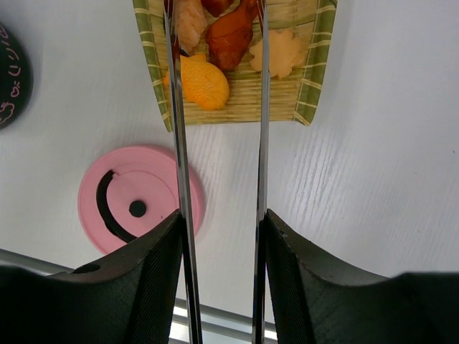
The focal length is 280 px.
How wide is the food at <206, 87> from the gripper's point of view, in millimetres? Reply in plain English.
To fit around the food at <206, 87>, the fingers should spread 37 millimetres.
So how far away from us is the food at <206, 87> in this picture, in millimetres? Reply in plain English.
From where the picture was taken, the food at <206, 87> is about 227 millimetres away.
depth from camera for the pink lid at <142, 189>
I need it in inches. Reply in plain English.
The distance from the camera to the pink lid at <142, 189> is 11 inches.
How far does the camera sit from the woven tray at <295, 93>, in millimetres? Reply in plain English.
The depth of the woven tray at <295, 93> is 235 millimetres.
